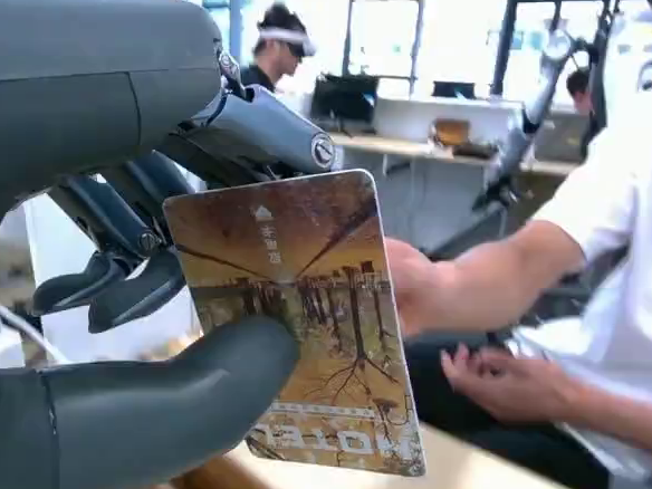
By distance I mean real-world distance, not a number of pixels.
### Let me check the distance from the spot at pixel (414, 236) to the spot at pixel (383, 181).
38 cm

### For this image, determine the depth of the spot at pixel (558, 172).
226 cm

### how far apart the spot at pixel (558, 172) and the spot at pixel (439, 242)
82 cm

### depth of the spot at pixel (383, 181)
293 cm

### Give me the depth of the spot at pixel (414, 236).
298 cm

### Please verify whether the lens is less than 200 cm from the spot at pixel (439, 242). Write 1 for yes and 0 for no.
0

